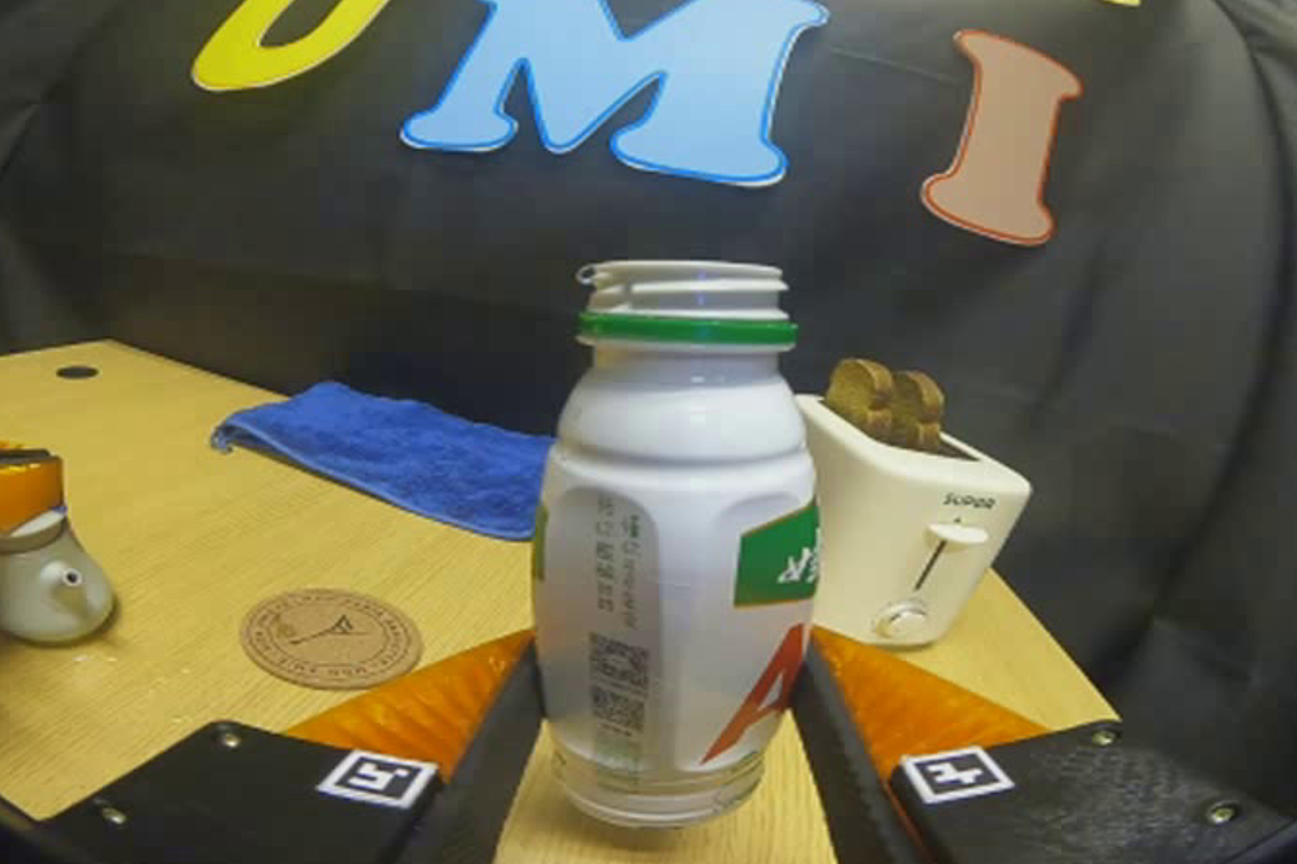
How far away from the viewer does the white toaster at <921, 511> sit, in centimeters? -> 31.5 centimeters from the camera.
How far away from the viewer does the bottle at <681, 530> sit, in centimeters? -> 10.2 centimeters from the camera.
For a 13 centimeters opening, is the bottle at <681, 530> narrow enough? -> yes
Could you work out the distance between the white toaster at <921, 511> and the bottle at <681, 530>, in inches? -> I get 10.1 inches.
